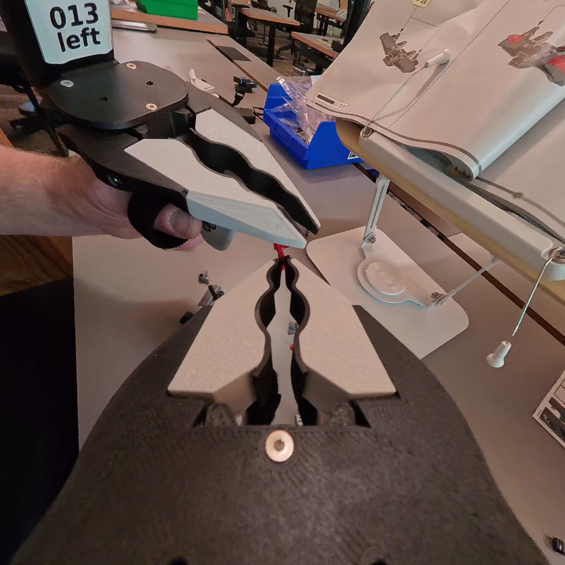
<question>Does the spot at <319, 468> or the spot at <456, 96> sit farther from the camera?</question>
<answer>spot at <456, 96></answer>
<question>Does the spot at <490, 330> or the spot at <390, 403> sit farther from the camera?</question>
<answer>spot at <490, 330></answer>
<question>Does the spot at <430, 201> or the spot at <340, 270> sit farther from the camera?</question>
<answer>spot at <340, 270></answer>
<question>how far away is the spot at <151, 108> from the camera in this shot
Answer in inches.</question>
<answer>5.2</answer>
